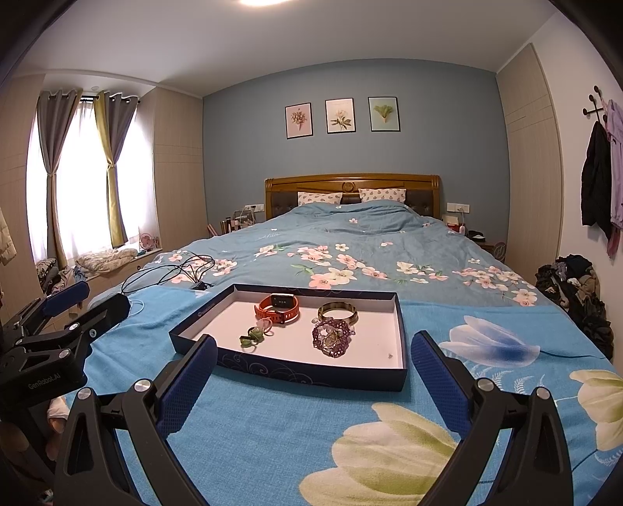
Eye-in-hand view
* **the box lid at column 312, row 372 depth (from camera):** 22.8 centimeters.
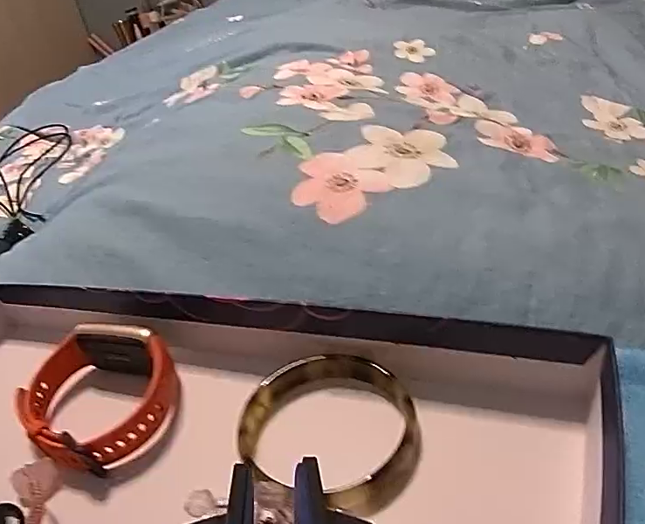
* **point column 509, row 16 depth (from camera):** 99.7 centimeters.
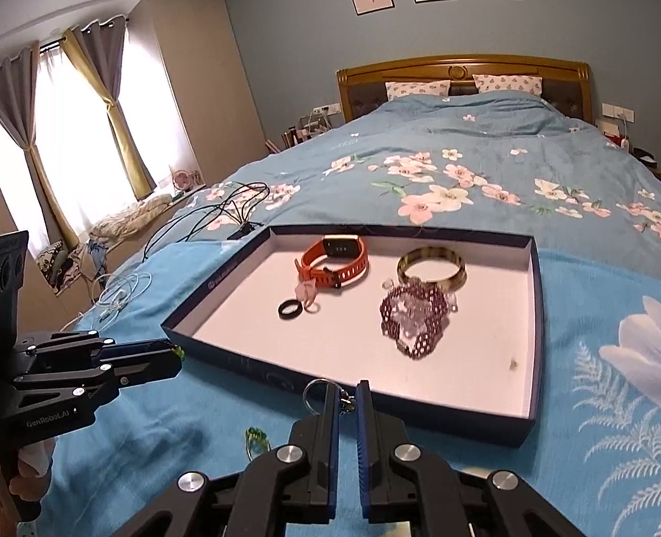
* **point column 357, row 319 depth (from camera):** 25.0 centimeters.
